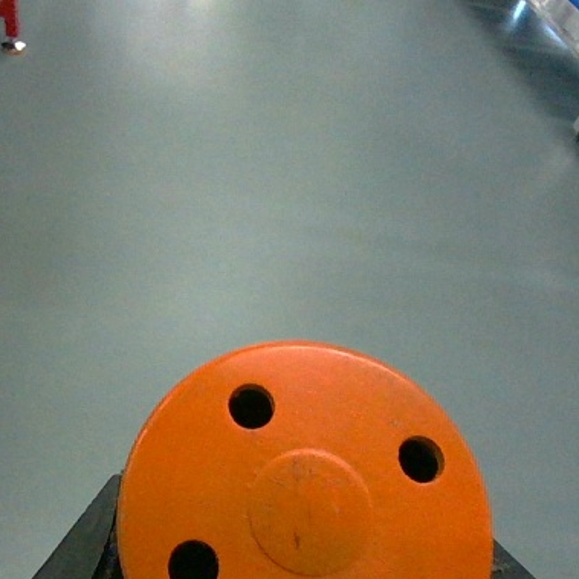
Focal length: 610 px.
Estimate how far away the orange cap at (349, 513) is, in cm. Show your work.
Actual span ≈ 4.5 cm
Opposite edges: (118, 513), (488, 513)
Apparent span = 488 - 118 = 370 px
Depth = focal length × actual span / apparent span = 610 × 4.5 / 370 = 7.4 cm
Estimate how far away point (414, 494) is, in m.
0.073
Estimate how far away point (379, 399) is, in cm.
7.5
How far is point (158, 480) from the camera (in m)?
0.073
